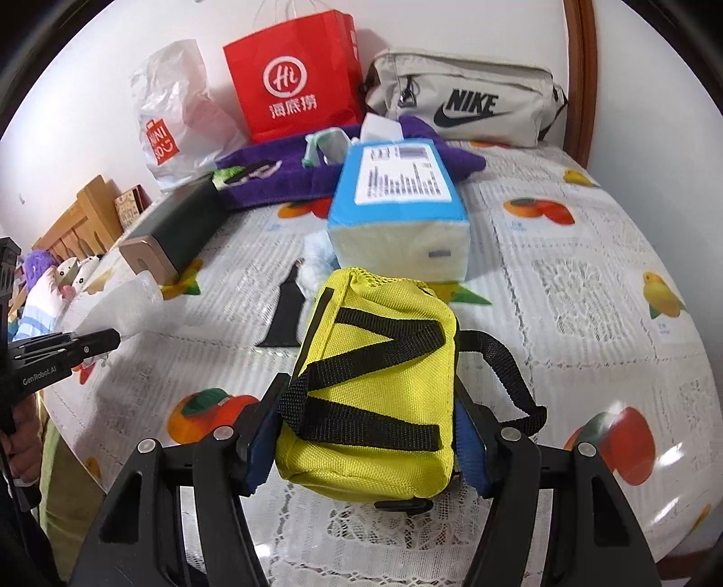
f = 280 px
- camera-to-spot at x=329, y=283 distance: 0.141 metres
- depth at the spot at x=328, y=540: 0.098 metres
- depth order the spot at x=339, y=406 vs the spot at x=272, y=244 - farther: the spot at x=272, y=244
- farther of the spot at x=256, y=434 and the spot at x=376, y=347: the spot at x=376, y=347
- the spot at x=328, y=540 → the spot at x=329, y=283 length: 0.131 metres
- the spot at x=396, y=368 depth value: 0.111 metres
